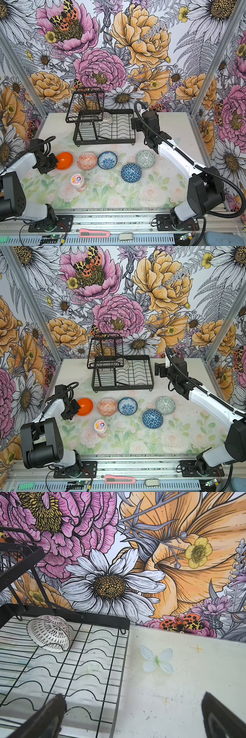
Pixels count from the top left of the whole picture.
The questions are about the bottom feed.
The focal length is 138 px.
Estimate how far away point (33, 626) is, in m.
0.373
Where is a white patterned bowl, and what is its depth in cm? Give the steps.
Position in the image: (50, 632)
Opposite edges: (27, 632), (72, 635)
Size in the image = sqrt((72 - 27)^2 + (635 - 632)^2) = 45 px
Physical size: about 12.3 cm
Distance = focal length * physical size / size in the image = 138 * 12.3 / 45 = 37.7 cm
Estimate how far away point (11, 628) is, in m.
0.437
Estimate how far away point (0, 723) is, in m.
0.280
